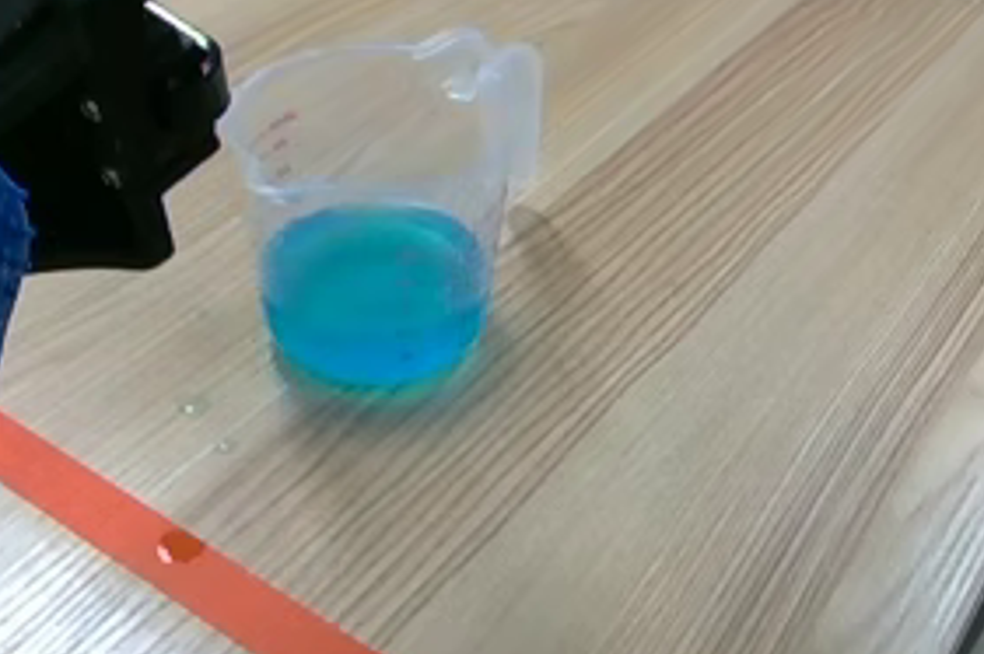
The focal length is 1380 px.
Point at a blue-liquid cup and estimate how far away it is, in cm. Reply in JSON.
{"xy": [348, 187], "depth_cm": 40.5}
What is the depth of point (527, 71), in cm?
47.2
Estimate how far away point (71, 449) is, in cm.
41.9
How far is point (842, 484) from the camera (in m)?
0.415
